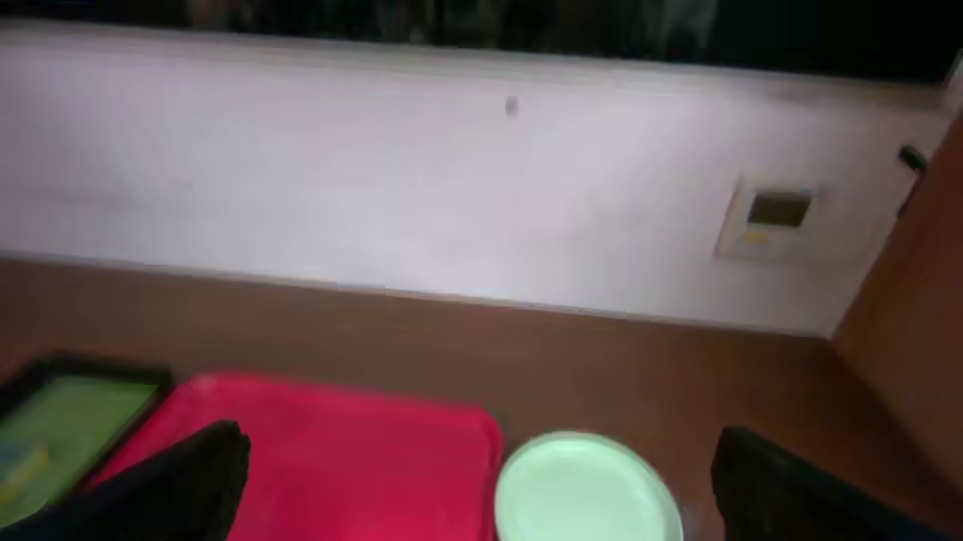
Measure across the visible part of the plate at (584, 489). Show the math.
Real span ≈ 18.5 cm
Edges: (497, 486), (667, 486)
Span in the image = 667 − 497 = 170 px
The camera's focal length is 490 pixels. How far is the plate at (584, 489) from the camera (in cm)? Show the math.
Depth = focal length × real span / span in the image = 490 × 18.5 / 170 = 53.3 cm
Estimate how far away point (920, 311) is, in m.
0.670
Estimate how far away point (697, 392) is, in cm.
69.9
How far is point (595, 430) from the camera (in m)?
0.624
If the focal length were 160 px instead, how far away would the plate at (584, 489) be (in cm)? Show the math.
Depth = focal length × real span / span in the image = 160 × 18.5 / 170 = 17.4 cm
